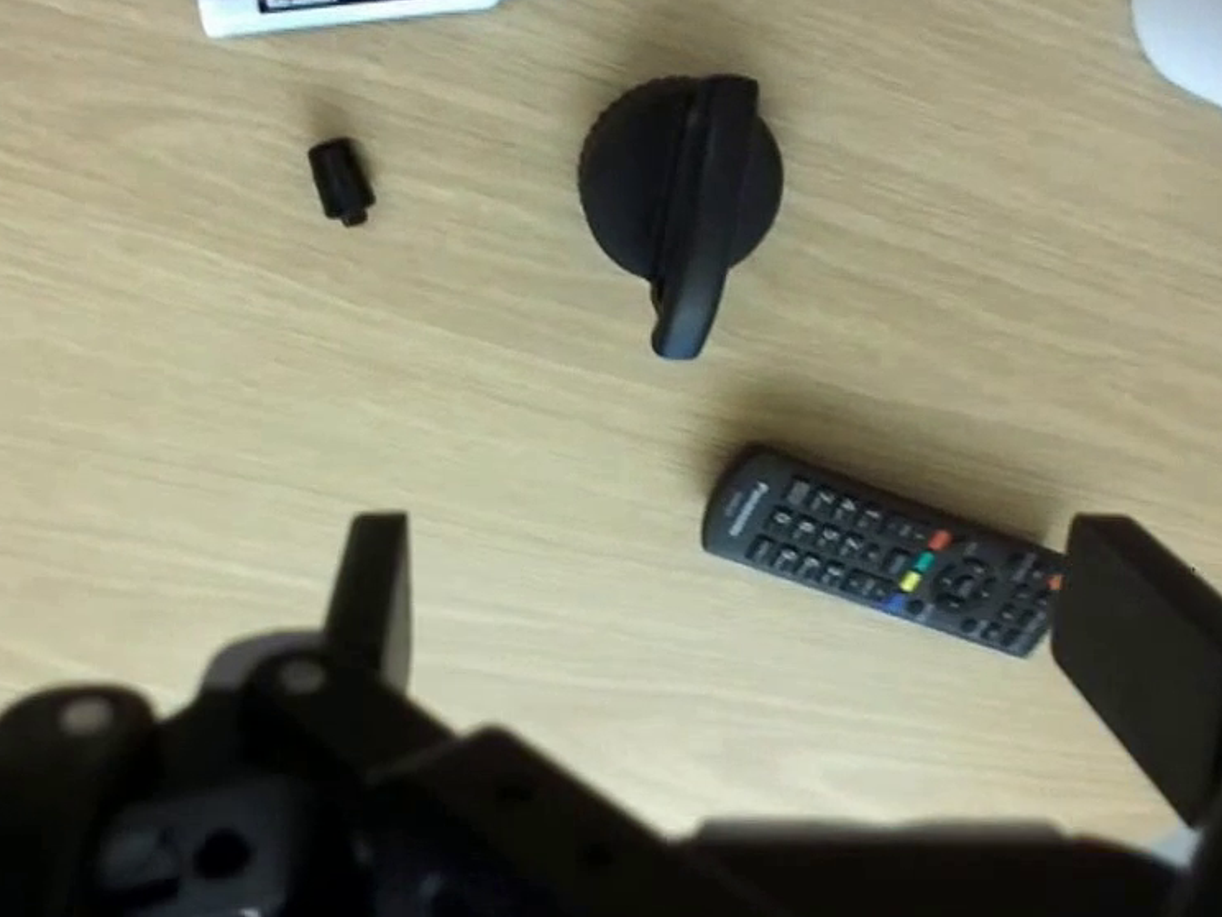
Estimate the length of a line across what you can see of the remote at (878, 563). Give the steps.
Real size ≈ 4.7 cm
Edges: (864, 606), (901, 498)
Size in the image = sqrt((901 - 864)^2 + (606 - 498)^2) = 114 px
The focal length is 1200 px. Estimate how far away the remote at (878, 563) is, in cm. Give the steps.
Distance from the camera = focal length * real size / size in the image = 1200 * 4.7 / 114 = 49.5 cm
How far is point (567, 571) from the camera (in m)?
0.500
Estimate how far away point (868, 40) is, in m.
0.404
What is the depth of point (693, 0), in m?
0.394
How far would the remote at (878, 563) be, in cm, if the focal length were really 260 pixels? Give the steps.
Distance from the camera = focal length * real size / size in the image = 260 * 4.7 / 114 = 10.7 cm
